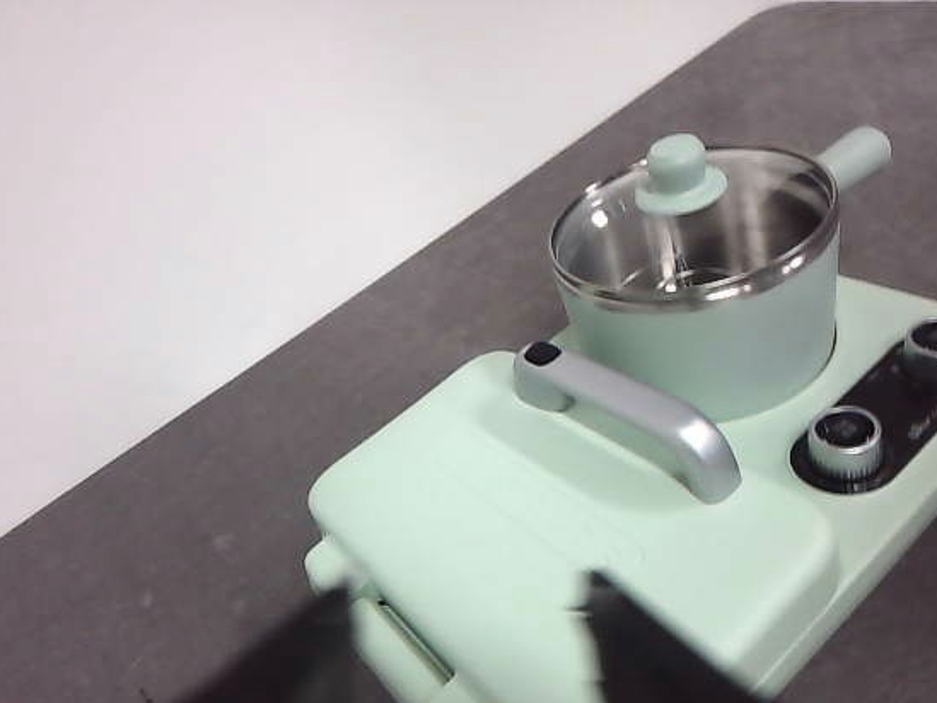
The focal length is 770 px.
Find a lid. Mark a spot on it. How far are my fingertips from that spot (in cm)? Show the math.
Where the fingertips would meet: at (476, 596), depth ≈ 12.3 cm
Lid: at (698, 226), depth ≈ 44.9 cm
Forward = object depth - fingertip depth = 44.9 - 12.3 = 32.6 cm
Right of the fingertips ≈ 13.1 cm
Down from the fingertips ≈ -13.6 cm
Distance = √(forward² + right² + down²) = √(32.6² + 13.1² + (-13.6)²) = 37.7 cm
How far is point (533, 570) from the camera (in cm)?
36.2
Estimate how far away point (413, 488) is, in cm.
42.9
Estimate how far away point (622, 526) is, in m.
0.365
